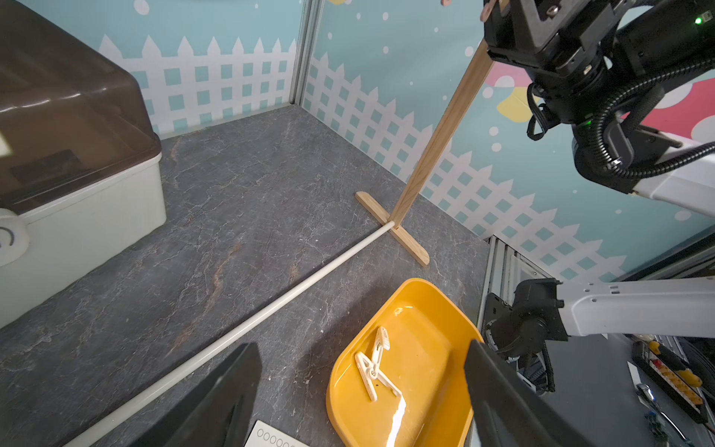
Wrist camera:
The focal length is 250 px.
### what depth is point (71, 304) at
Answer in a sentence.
Point (71, 304) lies at roughly 28.9 cm from the camera.

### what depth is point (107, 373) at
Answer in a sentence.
Point (107, 373) lies at roughly 26.5 cm from the camera.

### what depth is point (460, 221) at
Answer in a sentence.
Point (460, 221) lies at roughly 74.7 cm from the camera.

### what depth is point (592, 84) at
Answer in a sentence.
Point (592, 84) lies at roughly 23.2 cm from the camera.

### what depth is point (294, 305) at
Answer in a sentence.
Point (294, 305) lies at roughly 38.3 cm from the camera.

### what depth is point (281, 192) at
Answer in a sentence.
Point (281, 192) lies at roughly 52.4 cm from the camera.

